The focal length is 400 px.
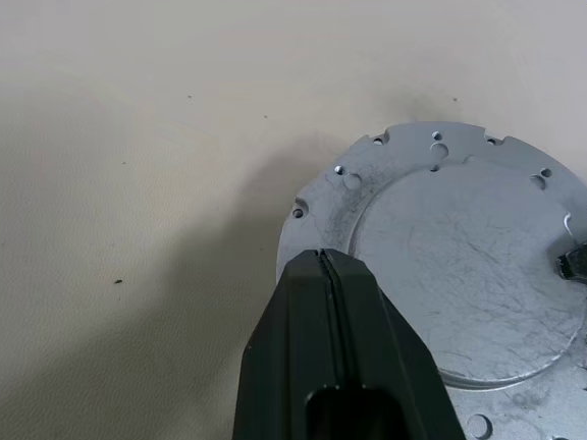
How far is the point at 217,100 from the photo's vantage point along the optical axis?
6.53 inches

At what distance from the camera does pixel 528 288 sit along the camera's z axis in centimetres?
10.0

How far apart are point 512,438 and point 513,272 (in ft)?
0.13

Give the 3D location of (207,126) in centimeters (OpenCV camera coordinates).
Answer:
(-3.4, -3.6, 15.7)

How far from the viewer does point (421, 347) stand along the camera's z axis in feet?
0.21

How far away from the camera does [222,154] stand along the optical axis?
0.503 ft

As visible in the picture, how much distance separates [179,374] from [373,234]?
66 millimetres

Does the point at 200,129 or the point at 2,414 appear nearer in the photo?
the point at 2,414

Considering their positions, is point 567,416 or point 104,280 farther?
point 104,280

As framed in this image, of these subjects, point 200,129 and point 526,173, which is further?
point 200,129

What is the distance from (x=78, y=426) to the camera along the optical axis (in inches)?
3.74

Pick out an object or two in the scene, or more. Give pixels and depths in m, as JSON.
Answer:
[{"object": "lid", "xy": [467, 269], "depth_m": 0.102}]

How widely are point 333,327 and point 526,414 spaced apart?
0.06 m

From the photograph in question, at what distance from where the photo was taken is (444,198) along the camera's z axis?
11.0 cm

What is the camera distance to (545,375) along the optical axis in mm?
92

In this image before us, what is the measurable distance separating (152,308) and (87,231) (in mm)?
31

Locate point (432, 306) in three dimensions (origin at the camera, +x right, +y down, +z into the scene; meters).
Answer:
(0.033, 0.021, 0.097)

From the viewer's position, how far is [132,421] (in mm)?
100
